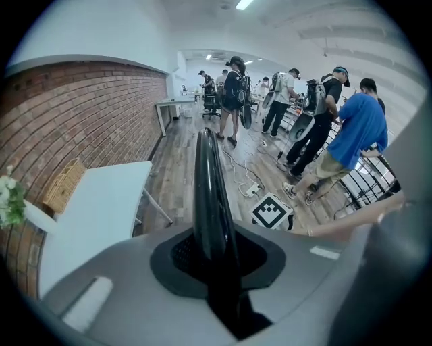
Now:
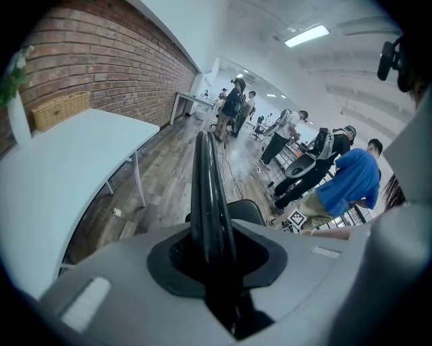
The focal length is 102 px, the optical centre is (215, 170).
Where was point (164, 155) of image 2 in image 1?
[170, 168]
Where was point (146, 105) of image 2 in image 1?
[133, 133]
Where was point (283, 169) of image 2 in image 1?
[288, 132]
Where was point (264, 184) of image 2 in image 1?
[274, 156]
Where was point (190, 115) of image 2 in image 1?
[178, 118]
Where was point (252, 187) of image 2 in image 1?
[263, 164]
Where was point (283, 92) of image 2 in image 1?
[258, 56]
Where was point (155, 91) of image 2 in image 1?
[135, 116]
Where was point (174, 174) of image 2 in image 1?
[186, 182]
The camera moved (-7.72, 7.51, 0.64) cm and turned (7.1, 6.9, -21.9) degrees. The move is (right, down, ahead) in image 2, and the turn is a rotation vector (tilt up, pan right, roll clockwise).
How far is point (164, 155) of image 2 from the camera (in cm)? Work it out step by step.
In image 1: (170, 168)
Lens distortion: small
Corrected for the turn = (170, 168) rotated by (-7.1, -6.9, 21.9) degrees = (157, 161)
Shift in x = 157 - 164 = -7 px, too small to triangulate
Depth ~ 134.9 cm
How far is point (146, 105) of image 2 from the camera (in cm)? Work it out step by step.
In image 1: (133, 133)
Lens distortion: too large to triangulate
Depth ~ 99.0 cm
